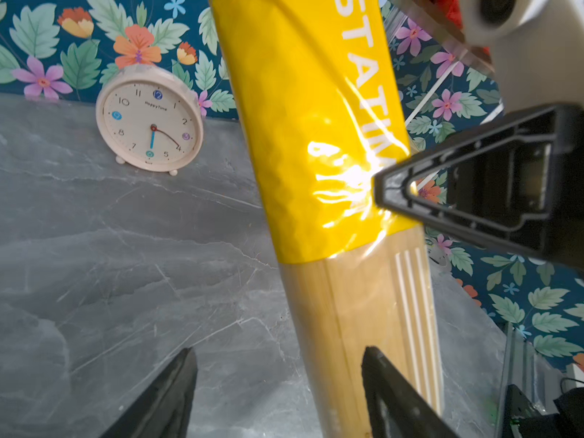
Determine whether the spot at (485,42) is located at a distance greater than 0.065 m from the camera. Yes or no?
Yes
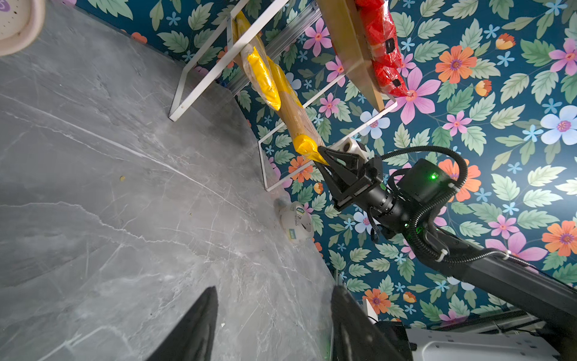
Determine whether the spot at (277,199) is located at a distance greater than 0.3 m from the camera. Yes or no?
Yes
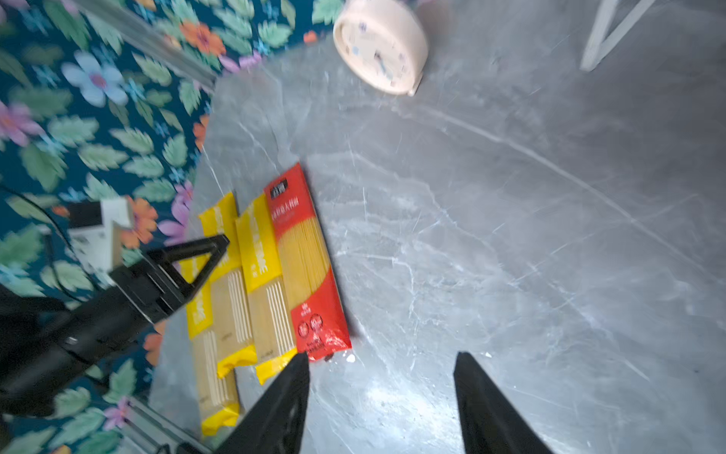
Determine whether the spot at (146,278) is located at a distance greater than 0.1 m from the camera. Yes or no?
Yes
